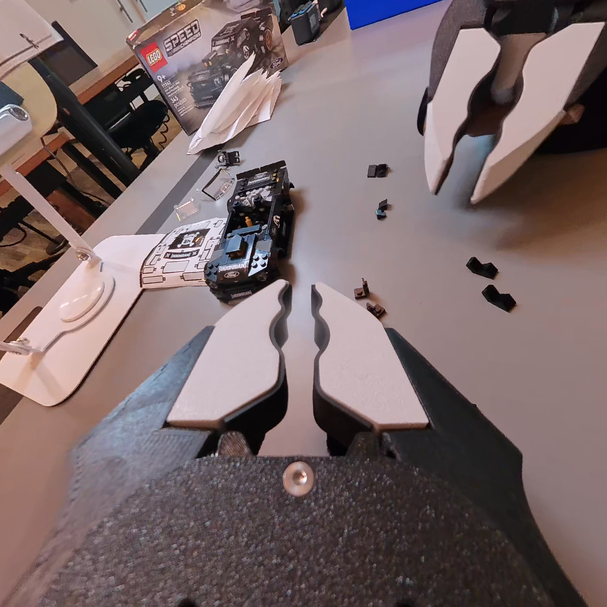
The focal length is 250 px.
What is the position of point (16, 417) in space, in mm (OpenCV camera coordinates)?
(-292, 116, 259)

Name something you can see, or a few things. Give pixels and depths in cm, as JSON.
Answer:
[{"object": "part-built car", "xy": [253, 229], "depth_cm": 24.8}, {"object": "table", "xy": [430, 316], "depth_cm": 17.5}, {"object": "sticker sheet", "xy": [184, 253], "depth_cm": 29.3}]

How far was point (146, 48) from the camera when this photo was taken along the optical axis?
1.363ft

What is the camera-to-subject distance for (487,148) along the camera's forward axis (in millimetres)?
237

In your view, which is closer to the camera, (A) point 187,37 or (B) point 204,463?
(B) point 204,463

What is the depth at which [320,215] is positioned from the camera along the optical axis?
0.878ft

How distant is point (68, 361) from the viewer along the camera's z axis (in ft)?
0.89

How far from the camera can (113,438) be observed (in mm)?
58

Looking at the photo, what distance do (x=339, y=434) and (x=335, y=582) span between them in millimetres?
35

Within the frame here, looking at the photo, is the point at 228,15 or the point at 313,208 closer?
the point at 313,208

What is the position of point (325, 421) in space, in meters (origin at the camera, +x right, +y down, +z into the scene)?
(0.006, 0.034, 0.073)

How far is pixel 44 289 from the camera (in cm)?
38.9

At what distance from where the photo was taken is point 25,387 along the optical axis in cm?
27.2

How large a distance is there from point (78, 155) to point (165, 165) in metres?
1.57

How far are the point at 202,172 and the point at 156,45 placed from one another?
0.22 m

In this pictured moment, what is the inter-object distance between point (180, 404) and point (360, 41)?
69.6 centimetres

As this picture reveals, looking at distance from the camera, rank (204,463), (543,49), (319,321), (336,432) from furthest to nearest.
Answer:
(543,49)
(319,321)
(336,432)
(204,463)

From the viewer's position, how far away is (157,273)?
28.9 cm
